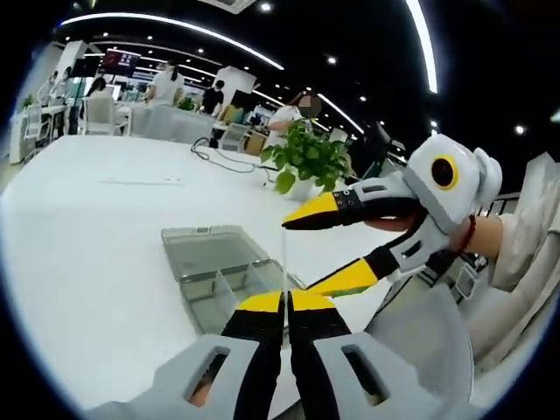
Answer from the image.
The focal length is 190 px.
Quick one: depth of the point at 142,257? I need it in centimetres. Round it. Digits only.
22

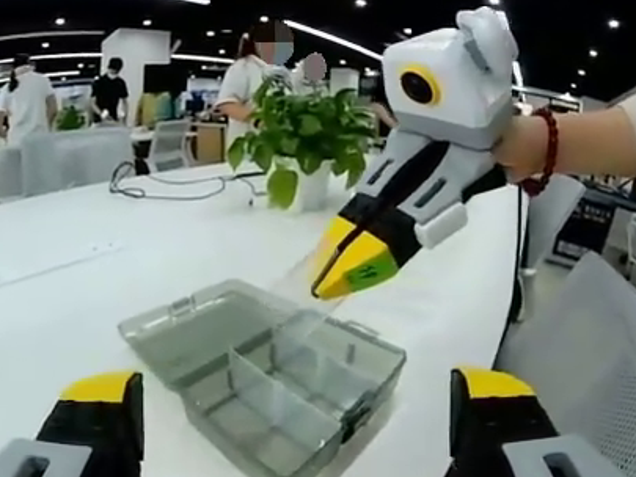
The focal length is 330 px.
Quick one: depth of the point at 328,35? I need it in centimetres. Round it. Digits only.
479

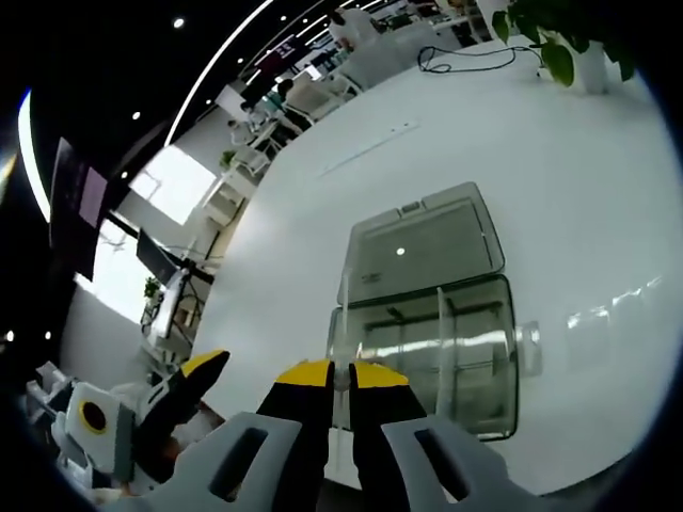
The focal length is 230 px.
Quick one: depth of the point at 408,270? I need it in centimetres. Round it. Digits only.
21

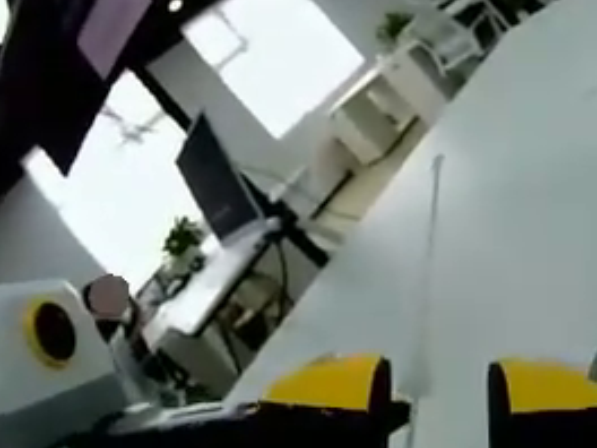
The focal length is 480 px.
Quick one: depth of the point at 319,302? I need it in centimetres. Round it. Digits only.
71

